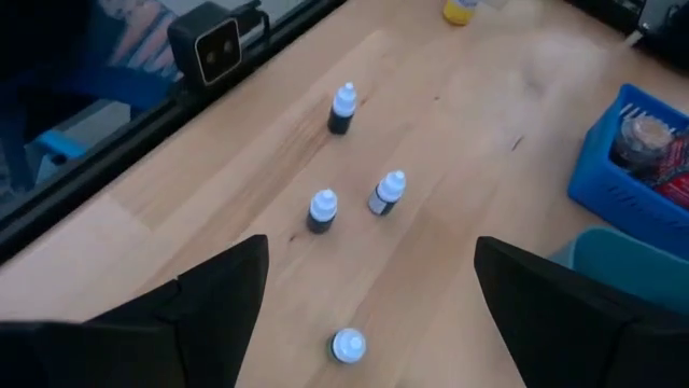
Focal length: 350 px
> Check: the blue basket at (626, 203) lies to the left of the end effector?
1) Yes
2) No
2
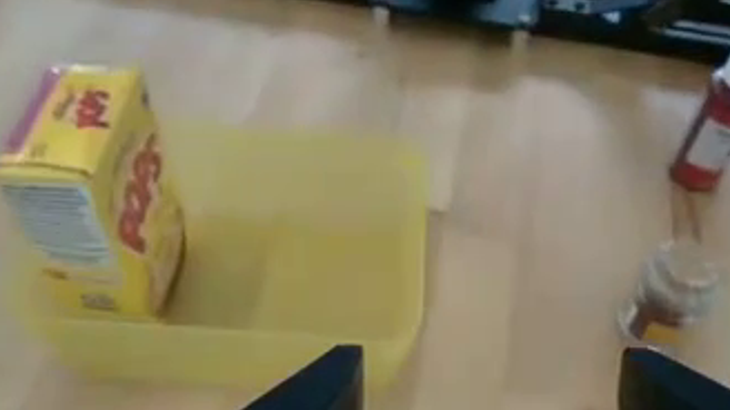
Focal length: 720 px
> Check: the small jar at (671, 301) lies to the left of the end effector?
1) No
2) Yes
1
